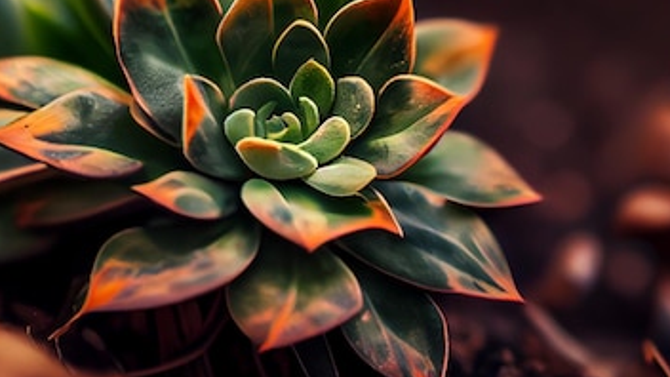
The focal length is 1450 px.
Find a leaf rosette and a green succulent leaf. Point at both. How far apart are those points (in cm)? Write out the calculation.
Leaf rosette: pixel (282, 147), depth ≈ 27.0 cm
Green succulent leaf: pixel (168, 263), depth ≈ 26.8 cm
Difference in the image plane ≈ 3.0 cm
Depth difference = 27.0 − 26.8 = 0.2 cm
Distance = √(difference in the image plane² + depth difference²) = √(3.0² + 0.2²) = 3.0 cm
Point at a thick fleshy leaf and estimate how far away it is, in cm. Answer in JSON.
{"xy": [164, 33], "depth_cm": 28.6}
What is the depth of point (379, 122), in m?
0.284
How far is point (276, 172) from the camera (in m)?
0.274
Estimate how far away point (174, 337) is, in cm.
28.7
